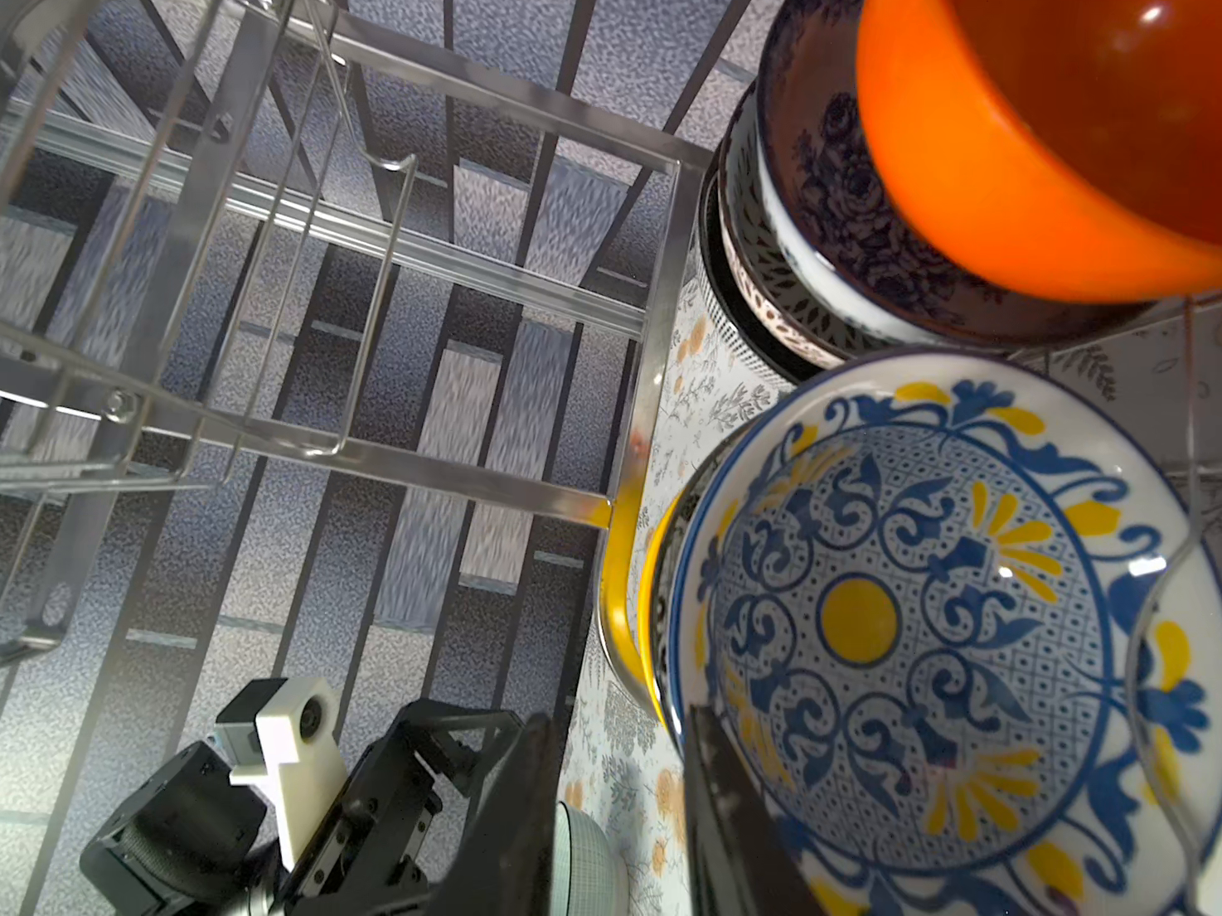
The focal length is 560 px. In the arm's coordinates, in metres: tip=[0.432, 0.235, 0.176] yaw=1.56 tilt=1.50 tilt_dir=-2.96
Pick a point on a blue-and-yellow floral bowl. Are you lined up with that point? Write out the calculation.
Blue-and-yellow floral bowl: at (933, 530)
Spot straight below the gripper: (1117, 836)
Gap right in the picture: about 0.010 m (measured parallel to the ground, though from here the point appears left of the landing spot)
Gap up in the picture: about 0.066 m
Picture right, in the arm's axes = (cos(yaw), sin(yaw)) = (cos(1.56), sin(1.56)) = (0.011, 1.000)
Picture up, in the arm's axes = (-sin(yaw), cos(yaw)) = (-1.000, 0.011)
Move = gap right * picture right + gap up * picture up = 0.010 * (0.011, 1.000) + 0.066 * (-1.000, 0.011) = (-0.066, 0.011) m
Goal = tip + move = (0.432, 0.235) + (-0.066, 0.011) = (0.366, 0.246) m
Length of the move = sqrt((-0.066)^2 + 0.011^2) = 0.067 m
Lined up (within 0.02 m)? 0.067 >= 0.02, so no
